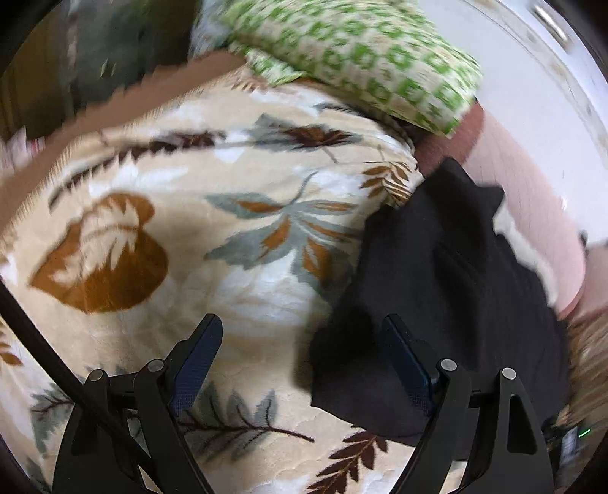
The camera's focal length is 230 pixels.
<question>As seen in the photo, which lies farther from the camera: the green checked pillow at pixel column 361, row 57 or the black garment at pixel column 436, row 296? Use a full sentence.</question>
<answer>Between the black garment at pixel column 436, row 296 and the green checked pillow at pixel column 361, row 57, the one that lies farther from the camera is the green checked pillow.</answer>
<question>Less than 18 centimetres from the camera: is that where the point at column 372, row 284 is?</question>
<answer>yes</answer>
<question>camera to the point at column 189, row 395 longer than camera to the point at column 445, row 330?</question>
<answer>no</answer>
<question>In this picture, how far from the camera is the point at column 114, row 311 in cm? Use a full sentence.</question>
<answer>Along the camera's viewing axis, the point at column 114, row 311 is 11.3 centimetres out.</answer>
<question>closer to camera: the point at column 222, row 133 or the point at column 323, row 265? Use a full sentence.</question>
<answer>Looking at the point at column 222, row 133 and the point at column 323, row 265, the camera sits closer to the point at column 323, row 265.</answer>
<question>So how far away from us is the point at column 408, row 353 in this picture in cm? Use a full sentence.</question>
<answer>The scene depth at the point at column 408, row 353 is 7.8 centimetres.</answer>
